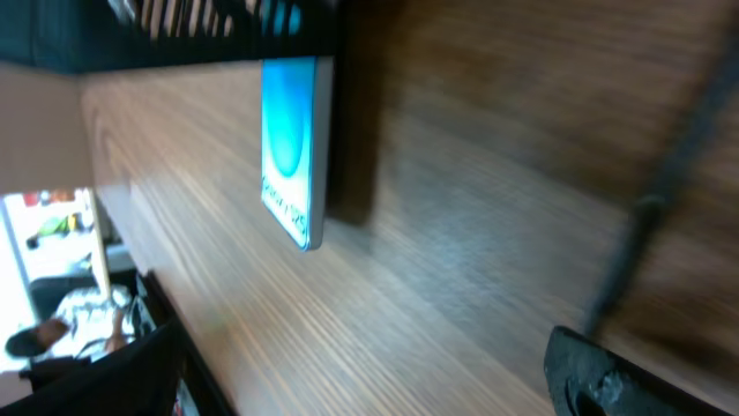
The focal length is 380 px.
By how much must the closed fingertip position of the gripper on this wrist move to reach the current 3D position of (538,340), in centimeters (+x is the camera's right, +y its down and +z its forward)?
(5.3, 0.6, 1.9)

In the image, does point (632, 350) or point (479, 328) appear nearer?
point (632, 350)

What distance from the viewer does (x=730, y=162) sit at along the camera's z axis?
0.076m

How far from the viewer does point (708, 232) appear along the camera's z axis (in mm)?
80

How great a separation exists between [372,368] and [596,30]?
0.159 metres

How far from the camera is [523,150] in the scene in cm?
10.6

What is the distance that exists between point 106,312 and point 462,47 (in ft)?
8.556

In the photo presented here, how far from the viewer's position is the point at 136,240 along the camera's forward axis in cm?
55.6

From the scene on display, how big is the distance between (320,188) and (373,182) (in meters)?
0.024

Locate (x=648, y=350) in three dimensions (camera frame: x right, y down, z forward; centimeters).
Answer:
(7.1, 3.6, 9.3)

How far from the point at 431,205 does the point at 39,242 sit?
7.999ft

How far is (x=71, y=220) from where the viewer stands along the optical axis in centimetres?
188.4

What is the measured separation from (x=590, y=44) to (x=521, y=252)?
58mm

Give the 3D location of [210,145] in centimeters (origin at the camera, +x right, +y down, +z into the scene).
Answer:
(-11.4, -4.5, 27.4)

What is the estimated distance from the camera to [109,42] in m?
0.081

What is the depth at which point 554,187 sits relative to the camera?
10.2cm

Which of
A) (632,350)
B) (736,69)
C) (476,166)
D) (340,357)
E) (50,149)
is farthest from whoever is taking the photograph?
(50,149)

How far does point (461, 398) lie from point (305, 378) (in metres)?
0.124

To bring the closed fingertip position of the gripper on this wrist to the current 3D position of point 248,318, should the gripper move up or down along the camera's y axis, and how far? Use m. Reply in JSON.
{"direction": "down", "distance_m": 0.050}

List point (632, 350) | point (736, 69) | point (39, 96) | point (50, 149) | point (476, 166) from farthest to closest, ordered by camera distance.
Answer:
point (50, 149), point (39, 96), point (476, 166), point (632, 350), point (736, 69)

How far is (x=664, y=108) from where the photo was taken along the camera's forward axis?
82mm

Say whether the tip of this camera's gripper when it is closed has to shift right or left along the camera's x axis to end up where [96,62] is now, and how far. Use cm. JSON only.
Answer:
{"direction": "left", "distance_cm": 5.8}

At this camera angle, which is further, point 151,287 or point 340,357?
point 151,287

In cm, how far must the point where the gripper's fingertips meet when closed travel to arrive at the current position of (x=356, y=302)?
8.5

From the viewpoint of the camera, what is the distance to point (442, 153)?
12.7 cm

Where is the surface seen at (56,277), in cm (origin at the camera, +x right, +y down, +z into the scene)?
(-169.0, 38.7, 202.0)

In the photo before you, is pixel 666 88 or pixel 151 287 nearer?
pixel 666 88
